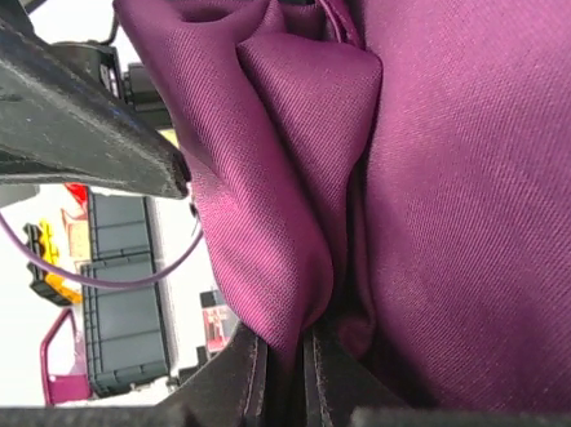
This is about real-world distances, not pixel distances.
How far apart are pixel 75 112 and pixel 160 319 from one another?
2403 mm

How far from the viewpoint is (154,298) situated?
7.966ft

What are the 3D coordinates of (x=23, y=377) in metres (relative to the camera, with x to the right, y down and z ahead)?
(-1.423, 0.892, 2.708)

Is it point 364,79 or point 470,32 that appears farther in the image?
point 364,79

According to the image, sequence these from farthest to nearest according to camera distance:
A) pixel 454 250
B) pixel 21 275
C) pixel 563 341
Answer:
1. pixel 21 275
2. pixel 454 250
3. pixel 563 341

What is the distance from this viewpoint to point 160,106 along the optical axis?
0.441m

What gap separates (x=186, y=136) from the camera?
0.111 metres

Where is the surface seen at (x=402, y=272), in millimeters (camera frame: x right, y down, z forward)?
(24, 12, 103)

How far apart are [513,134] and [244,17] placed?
7.1 cm

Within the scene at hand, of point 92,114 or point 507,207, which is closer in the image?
point 507,207

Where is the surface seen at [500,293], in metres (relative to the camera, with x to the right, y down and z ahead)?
(0.033, 0.012, 0.076)

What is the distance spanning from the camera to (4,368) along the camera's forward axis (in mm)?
2729

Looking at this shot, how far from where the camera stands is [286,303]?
0.105 metres

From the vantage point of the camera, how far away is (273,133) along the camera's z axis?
0.109m

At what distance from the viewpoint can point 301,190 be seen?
113 millimetres

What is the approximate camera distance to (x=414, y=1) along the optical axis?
3.68 inches

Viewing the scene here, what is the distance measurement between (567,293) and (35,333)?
3.152 meters

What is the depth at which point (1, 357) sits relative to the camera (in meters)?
2.751

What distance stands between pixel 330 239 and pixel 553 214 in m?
0.058

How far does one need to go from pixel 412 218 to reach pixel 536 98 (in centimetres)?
3.6

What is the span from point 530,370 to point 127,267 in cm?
250.2

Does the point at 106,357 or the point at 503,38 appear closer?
the point at 503,38

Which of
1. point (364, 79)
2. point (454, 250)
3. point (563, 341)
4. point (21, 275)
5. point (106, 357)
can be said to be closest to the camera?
point (563, 341)
